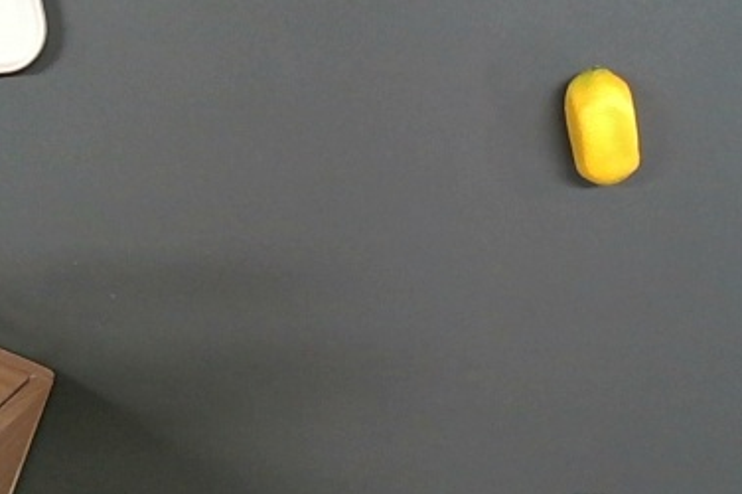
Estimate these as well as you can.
Query: If the lemon were shoved to the left across the picture, would it head toward the middle or the edge?
Result: the middle
Query: If arms enter from the left and right edges of the photo and the nearer arm always does the grasp, should the right arm take the lemon?
Result: yes
